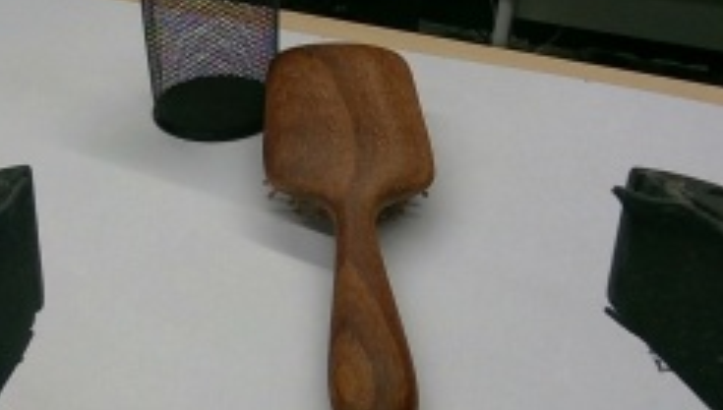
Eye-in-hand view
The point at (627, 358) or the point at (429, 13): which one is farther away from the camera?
point at (429, 13)
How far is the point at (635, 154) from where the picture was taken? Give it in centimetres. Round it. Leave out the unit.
39
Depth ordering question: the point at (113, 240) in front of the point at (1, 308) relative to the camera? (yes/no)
No.
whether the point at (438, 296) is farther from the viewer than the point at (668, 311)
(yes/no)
Yes.
